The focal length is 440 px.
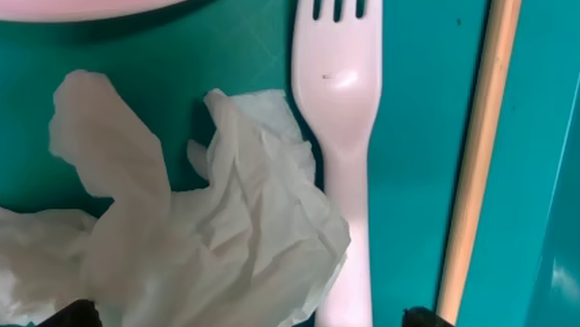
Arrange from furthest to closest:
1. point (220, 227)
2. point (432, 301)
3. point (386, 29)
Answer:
point (432, 301)
point (386, 29)
point (220, 227)

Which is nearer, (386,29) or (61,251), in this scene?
(61,251)

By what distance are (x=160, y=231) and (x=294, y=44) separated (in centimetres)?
5.9

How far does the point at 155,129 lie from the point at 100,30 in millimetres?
29

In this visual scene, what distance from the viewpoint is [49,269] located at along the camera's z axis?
0.10m

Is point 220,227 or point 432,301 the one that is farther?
point 432,301

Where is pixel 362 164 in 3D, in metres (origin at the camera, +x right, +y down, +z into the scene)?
(0.020, 0.000, 0.124)

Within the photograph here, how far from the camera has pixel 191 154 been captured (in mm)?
120

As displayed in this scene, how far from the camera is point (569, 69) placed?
0.14 m

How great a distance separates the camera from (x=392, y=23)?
127mm

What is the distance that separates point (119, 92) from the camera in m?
0.11

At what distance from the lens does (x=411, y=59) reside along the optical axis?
0.13 metres

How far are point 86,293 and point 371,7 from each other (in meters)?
0.10

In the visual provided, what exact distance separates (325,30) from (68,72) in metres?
0.07

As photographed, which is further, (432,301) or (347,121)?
(432,301)

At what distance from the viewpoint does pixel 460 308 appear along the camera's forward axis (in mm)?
154

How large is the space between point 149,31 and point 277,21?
0.111 feet

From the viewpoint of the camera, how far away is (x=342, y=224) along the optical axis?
109 millimetres

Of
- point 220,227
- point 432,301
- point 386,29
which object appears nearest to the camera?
point 220,227

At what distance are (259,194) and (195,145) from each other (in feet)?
0.09

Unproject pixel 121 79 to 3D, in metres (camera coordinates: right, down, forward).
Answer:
(-0.044, -0.022, 0.112)

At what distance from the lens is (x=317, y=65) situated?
11.8 cm

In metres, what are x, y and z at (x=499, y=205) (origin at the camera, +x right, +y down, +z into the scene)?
(0.068, 0.014, 0.149)
